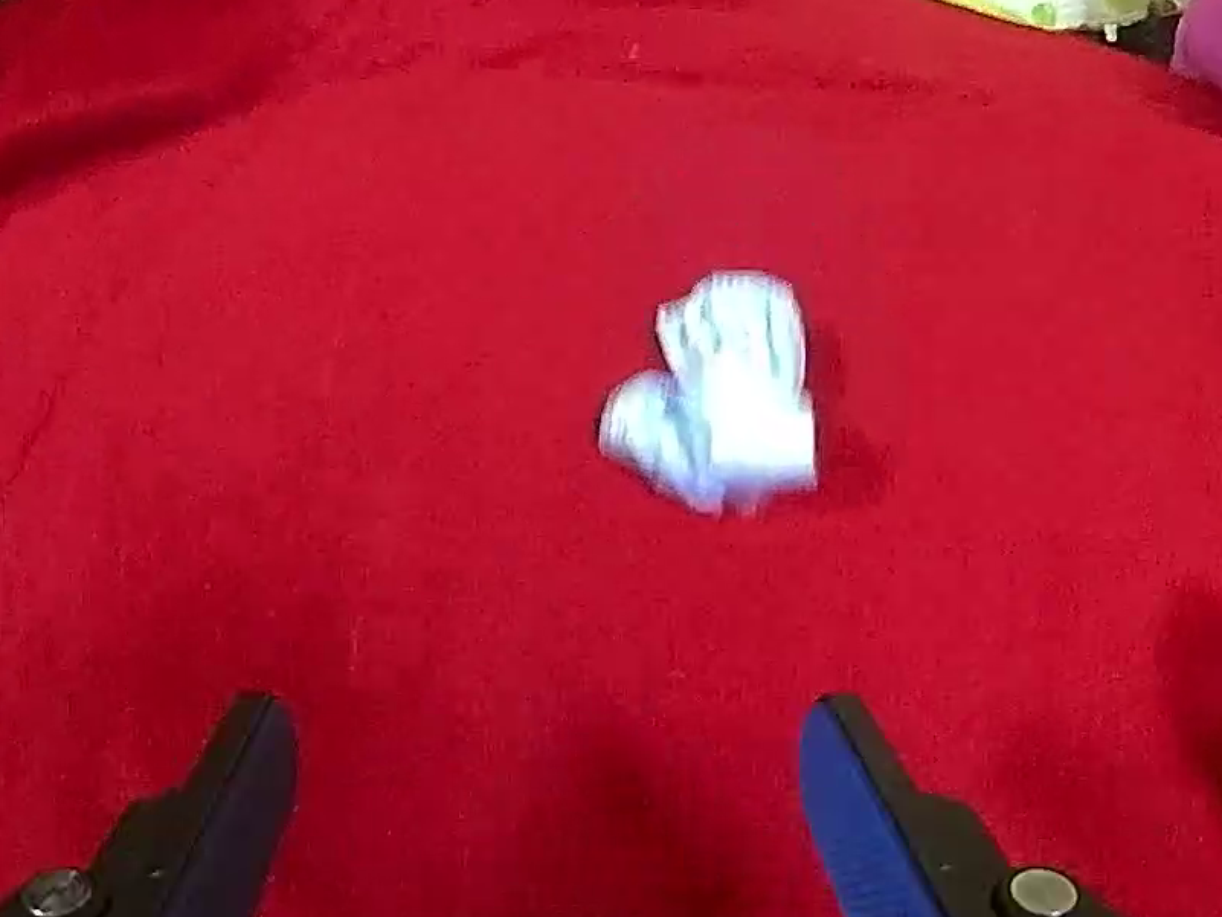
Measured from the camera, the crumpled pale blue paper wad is 0.242 metres away.
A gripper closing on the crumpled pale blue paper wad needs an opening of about 0.056 metres.
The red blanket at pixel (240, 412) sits 0.263 metres from the camera.
